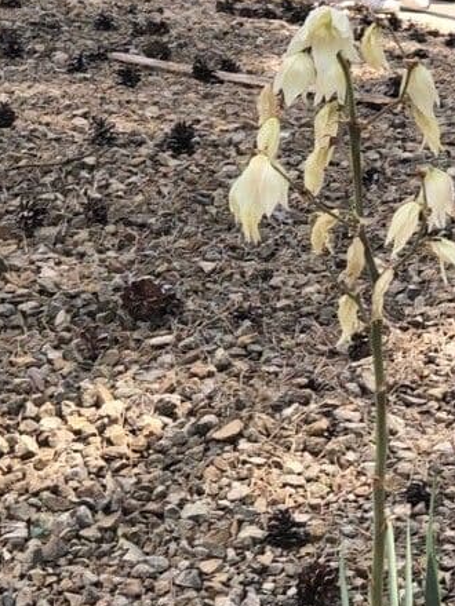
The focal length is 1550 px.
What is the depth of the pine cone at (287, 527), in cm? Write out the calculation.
Edge pixels: (265, 533), (310, 534)
Real span ≈ 10.3 cm
Apparent span = √((310 - 265)² + (534 - 533)²) = 45 px
Distance = focal length · real span / apparent span = 1550 · 10.3 / 45 = 354.8 cm
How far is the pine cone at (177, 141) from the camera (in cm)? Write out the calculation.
Edge pixels: (179, 120), (179, 157)
Real span ≈ 11.7 cm
Apparent span = 157 - 120 = 37 px
Distance = focal length · real span / apparent span = 1550 · 11.7 / 37 = 490.1 cm
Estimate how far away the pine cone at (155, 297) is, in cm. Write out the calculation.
Edge pixels: (121, 301), (181, 301)
Real span ≈ 16.5 cm
Apparent span = 181 - 121 = 60 px
Distance = focal length · real span / apparent span = 1550 · 16.5 / 60 = 426.2 cm
